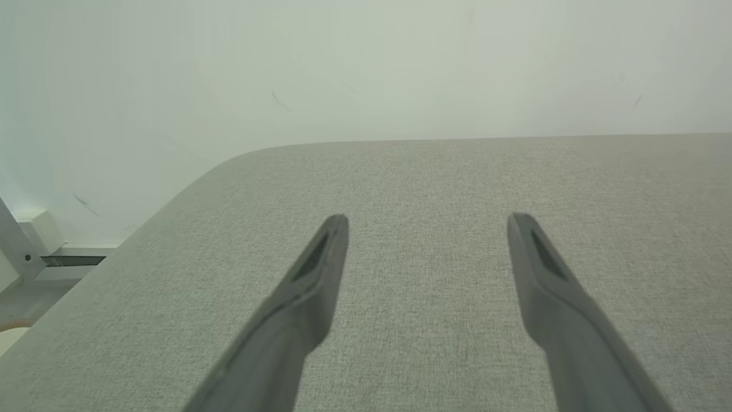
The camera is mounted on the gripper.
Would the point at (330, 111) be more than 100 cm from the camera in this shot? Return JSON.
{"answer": false}

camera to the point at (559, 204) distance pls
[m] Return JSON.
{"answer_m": 0.317}

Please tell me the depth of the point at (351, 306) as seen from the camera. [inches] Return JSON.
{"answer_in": 10.4}

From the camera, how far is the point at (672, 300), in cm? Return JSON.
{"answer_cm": 22.0}

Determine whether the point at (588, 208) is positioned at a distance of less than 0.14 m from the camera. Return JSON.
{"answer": false}

